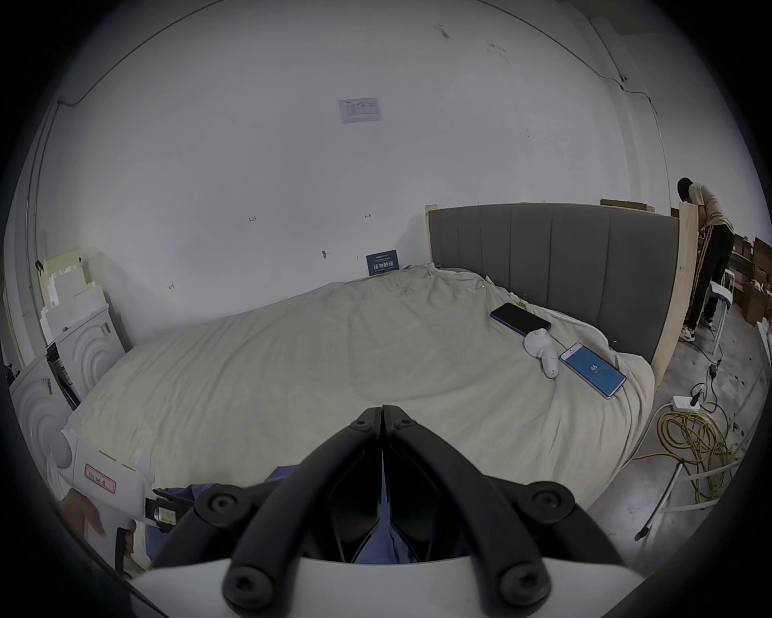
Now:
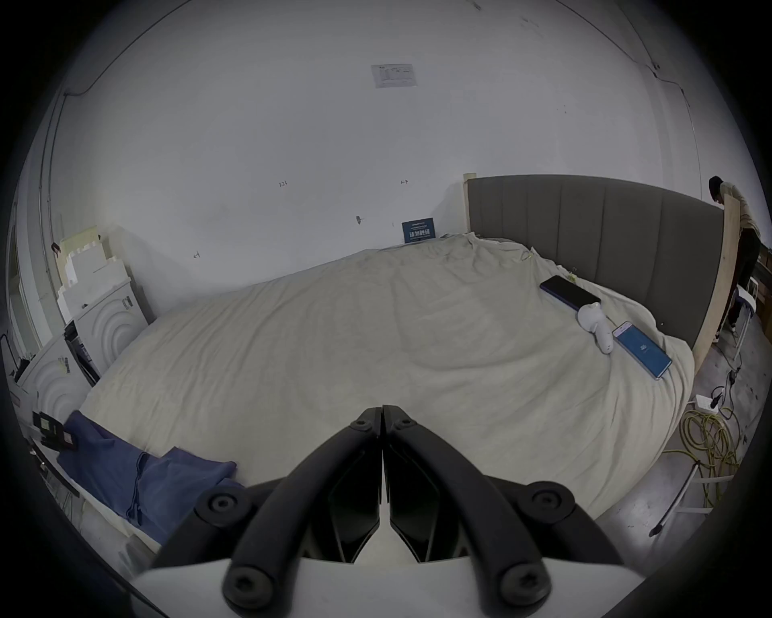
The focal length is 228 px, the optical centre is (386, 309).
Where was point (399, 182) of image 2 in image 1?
[362, 216]
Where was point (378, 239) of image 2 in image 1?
[343, 272]
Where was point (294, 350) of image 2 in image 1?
[257, 384]
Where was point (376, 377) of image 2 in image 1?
[326, 409]
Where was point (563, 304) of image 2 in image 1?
[512, 331]
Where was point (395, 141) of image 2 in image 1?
[359, 175]
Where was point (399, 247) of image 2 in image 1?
[363, 280]
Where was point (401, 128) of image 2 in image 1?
[364, 163]
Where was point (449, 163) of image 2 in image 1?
[411, 195]
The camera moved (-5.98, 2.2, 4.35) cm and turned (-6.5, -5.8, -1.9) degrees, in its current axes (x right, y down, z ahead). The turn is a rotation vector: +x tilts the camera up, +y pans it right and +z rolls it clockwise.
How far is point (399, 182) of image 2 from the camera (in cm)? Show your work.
Match in image 1: (362, 216)
Lens distortion: too large to triangulate
Estimated depth ≈ 106.4 cm
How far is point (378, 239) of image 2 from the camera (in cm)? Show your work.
Match in image 1: (343, 272)
Lens distortion: small
Without the rotation = (343, 272) rotated by (6.5, 5.8, 1.9) degrees = (367, 244)
Disparity in x = 367 − 378 = -11 px
Pixels from centre = 367 − 386 = -19 px
Depth = (focal length × move right − pixels from centre × move ahead) ÷ disparity = (228 × (-5.98) − (-19) × 4.35) ÷ (-11) = (-1363.44 − (-82.65)) ÷ (-11) = -1280.79 ÷ (-11) = 116.4 cm
